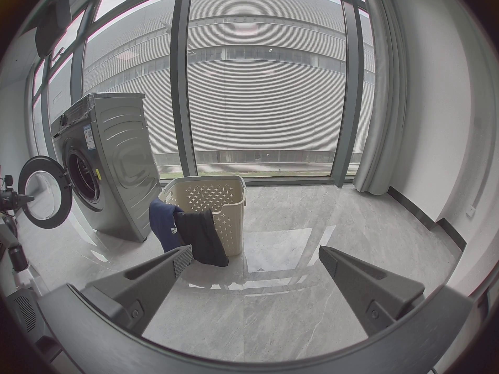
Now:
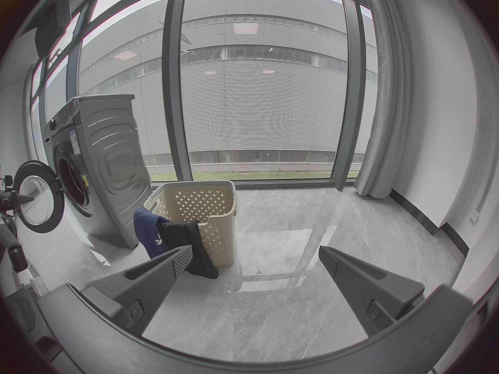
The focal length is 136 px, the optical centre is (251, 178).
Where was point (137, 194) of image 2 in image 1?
[145, 190]
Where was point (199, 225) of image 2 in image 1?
[213, 213]
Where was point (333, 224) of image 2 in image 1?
[333, 217]
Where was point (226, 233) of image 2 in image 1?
[237, 221]
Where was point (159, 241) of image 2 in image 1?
[175, 230]
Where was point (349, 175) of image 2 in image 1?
[348, 173]
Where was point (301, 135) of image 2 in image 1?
[302, 135]
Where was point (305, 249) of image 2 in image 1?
[308, 241]
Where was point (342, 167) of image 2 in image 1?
[341, 165]
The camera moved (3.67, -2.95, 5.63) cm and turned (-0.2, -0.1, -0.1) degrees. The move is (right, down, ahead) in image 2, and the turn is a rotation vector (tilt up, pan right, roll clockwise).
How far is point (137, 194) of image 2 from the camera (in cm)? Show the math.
Same point in image 1: (145, 190)
Lens distortion: too large to triangulate
Depth by eye ≈ 67.8 cm
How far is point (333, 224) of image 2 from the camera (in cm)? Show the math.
Same point in image 1: (333, 217)
Lens distortion: too large to triangulate
Depth by eye ≈ 84.1 cm
